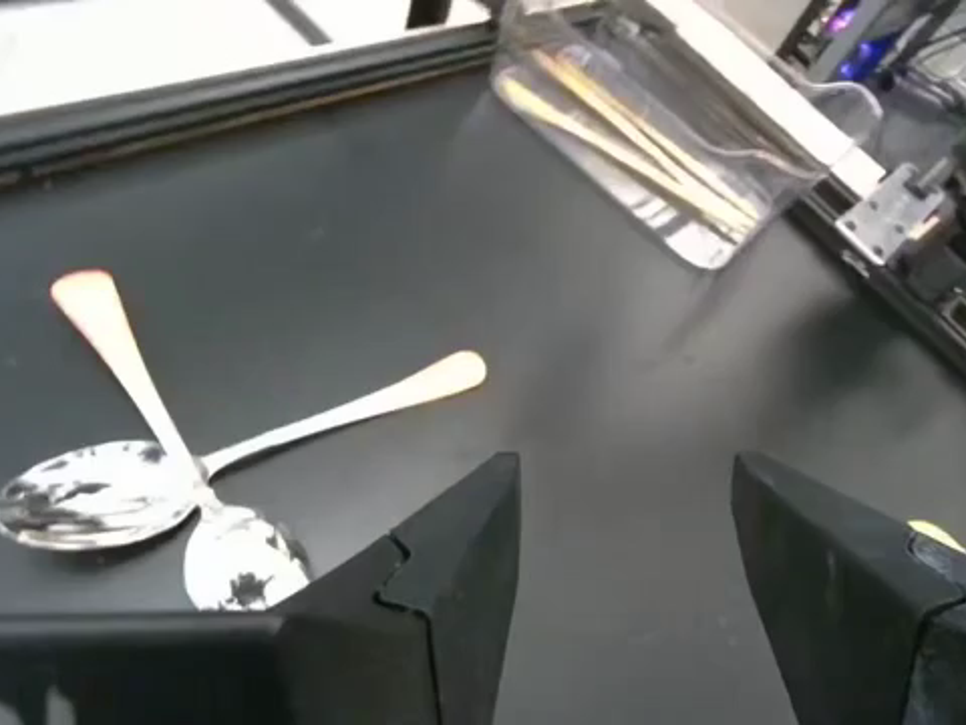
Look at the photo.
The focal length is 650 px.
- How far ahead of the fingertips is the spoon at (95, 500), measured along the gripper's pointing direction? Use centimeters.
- Around 10.4 centimeters to go.
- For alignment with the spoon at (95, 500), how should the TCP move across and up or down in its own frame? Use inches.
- Move 7.1 inches to the left and 2.7 inches down.
